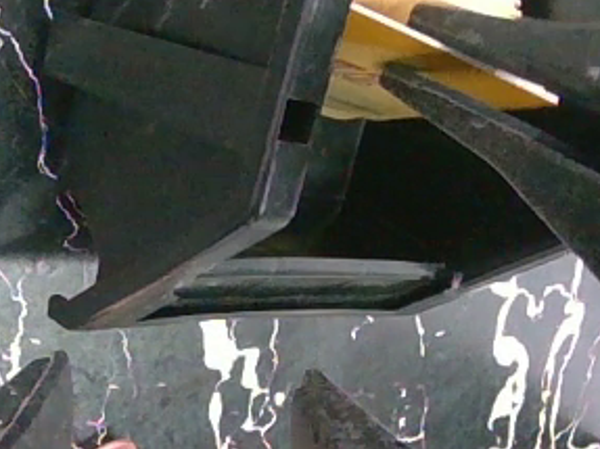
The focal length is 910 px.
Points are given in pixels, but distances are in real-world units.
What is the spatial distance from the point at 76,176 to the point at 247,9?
6.9 centimetres

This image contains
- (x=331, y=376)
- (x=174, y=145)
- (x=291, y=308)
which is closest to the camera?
(x=174, y=145)

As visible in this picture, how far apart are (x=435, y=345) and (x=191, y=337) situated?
4.78 inches

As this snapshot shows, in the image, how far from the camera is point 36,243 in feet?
0.687

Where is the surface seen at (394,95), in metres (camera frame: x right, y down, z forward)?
(0.019, -0.027, 0.192)

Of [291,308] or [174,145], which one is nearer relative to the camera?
[174,145]

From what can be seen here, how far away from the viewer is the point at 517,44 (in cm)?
16.8

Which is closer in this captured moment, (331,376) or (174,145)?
(174,145)

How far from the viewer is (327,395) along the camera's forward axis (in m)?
0.125

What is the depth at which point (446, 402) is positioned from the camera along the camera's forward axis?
1.196ft

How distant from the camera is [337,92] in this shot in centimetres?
20.4

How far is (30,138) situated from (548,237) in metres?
0.128

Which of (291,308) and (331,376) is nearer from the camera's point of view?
(291,308)

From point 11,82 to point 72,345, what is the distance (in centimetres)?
7.1

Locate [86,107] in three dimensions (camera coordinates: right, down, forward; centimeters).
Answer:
(-4.7, -2.6, 19.7)

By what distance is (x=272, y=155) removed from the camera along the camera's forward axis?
0.474ft

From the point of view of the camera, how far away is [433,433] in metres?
0.366

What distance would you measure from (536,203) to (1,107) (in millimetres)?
112

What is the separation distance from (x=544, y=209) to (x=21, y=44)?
0.112m

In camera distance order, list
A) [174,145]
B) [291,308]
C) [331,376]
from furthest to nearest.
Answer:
1. [331,376]
2. [291,308]
3. [174,145]

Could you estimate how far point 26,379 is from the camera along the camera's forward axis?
0.417 feet

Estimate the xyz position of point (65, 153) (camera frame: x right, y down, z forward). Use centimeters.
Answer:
(-5.4, -1.6, 20.6)

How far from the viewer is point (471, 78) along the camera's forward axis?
0.198 meters
